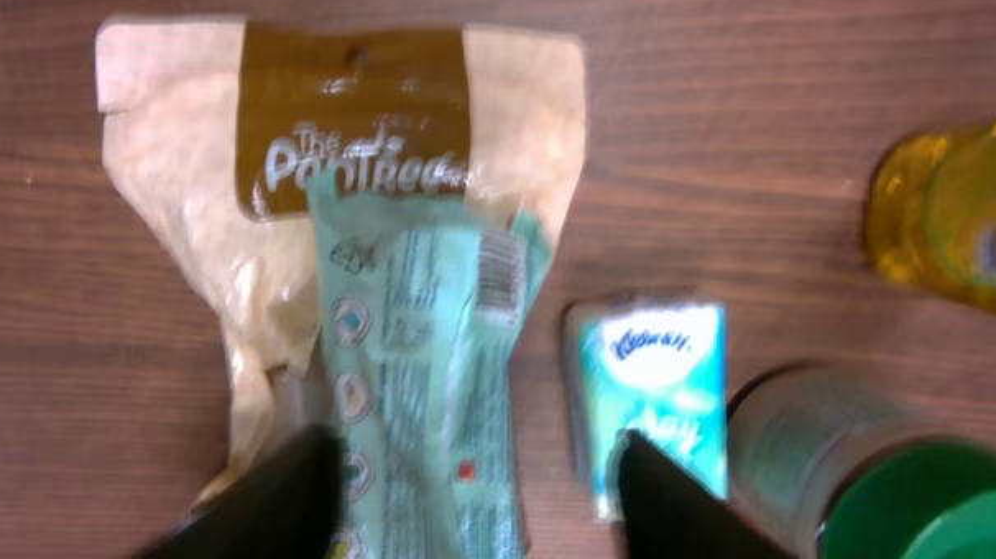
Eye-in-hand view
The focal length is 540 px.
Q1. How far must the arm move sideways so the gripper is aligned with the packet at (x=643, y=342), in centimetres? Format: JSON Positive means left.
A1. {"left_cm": -5.7}

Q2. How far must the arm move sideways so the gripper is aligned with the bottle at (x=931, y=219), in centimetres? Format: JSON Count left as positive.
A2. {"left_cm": -15.1}

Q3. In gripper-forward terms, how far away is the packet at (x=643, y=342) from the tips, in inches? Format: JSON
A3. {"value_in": 3.1}

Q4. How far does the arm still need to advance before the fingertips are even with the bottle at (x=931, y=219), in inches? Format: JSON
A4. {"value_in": 3.7}

